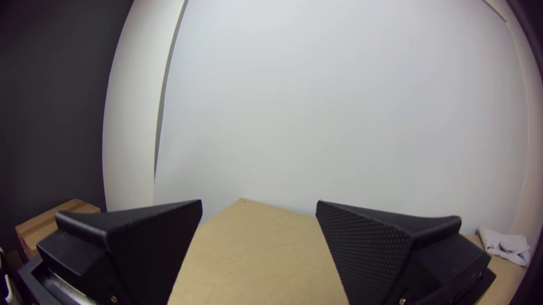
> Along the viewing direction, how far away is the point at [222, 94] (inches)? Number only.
24.9
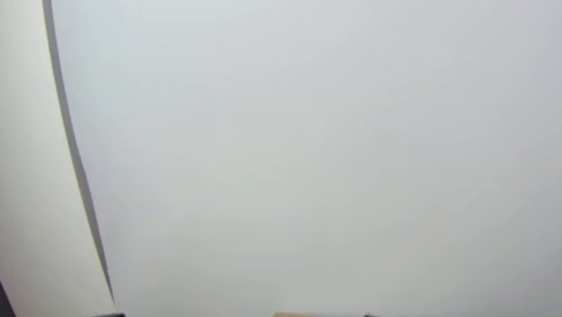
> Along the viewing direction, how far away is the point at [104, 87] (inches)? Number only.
27.2
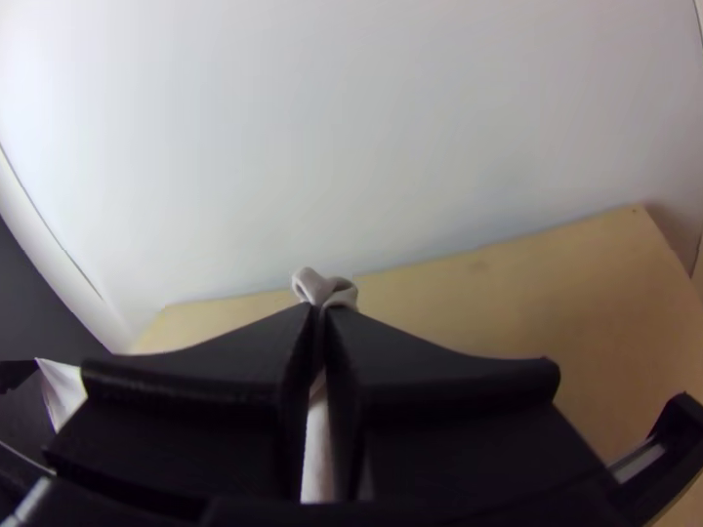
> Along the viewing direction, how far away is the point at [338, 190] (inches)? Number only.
21.9
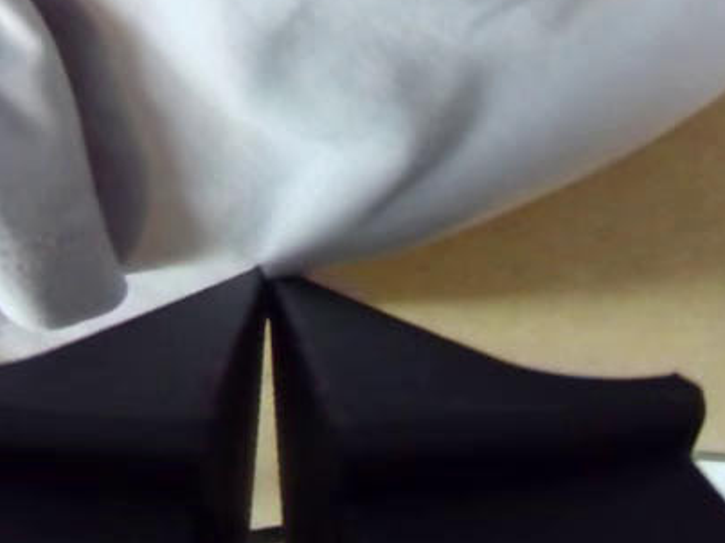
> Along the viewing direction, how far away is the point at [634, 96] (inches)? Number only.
3.2
